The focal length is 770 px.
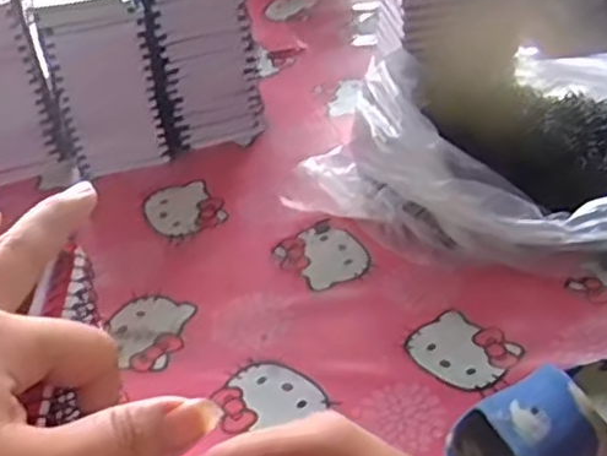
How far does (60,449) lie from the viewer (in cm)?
20.7

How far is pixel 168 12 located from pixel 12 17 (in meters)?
0.139

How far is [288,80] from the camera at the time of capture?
0.938m

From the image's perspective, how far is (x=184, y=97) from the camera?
801 mm

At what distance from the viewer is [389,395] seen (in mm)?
568

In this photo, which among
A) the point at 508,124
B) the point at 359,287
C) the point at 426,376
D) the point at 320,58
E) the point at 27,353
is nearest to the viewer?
the point at 27,353

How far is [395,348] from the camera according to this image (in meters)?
0.603

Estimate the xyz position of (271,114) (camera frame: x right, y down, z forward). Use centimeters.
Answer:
(-3.6, -12.8, 88.2)

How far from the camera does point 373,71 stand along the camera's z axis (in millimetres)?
744

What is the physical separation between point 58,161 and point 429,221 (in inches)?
15.63

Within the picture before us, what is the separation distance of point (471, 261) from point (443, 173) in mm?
80

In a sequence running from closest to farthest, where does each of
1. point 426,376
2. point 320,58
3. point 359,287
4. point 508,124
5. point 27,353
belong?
point 27,353
point 426,376
point 359,287
point 508,124
point 320,58

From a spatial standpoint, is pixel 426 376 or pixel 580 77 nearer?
pixel 426 376

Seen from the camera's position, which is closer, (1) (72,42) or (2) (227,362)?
(2) (227,362)

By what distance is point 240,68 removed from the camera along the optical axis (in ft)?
2.657

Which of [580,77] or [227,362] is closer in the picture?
[227,362]

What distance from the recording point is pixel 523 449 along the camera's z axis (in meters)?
0.477

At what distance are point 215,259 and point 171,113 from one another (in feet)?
0.608

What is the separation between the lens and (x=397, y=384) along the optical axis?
1.888 ft

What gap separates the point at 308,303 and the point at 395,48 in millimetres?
300

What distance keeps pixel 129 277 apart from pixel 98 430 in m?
0.476

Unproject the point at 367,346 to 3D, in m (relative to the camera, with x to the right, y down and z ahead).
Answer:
(0.051, 0.094, 0.606)

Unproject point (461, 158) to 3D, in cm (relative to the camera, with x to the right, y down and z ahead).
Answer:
(13.6, -5.9, 65.9)
